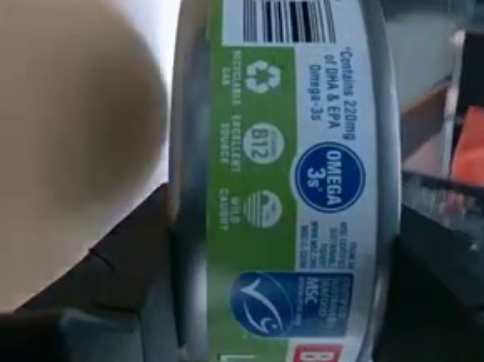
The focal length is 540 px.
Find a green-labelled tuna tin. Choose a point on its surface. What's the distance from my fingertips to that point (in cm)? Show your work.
Where the fingertips would meet: pixel (277, 207), depth ≈ 10.9 cm
Green-labelled tuna tin: pixel (286, 112), depth ≈ 7.9 cm
Ahead = object depth - fingertip depth = 7.9 - 10.9 = -3.0 cm
Right of the fingertips ≈ -0.2 cm
Down from the fingertips ≈ -1.9 cm
Distance = √(ahead² + right² + down²) = √((-3.0)² + (-0.2)² + (-1.9)²) = 3.6 cm
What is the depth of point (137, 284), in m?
0.07
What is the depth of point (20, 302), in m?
0.13
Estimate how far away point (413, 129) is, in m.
3.08
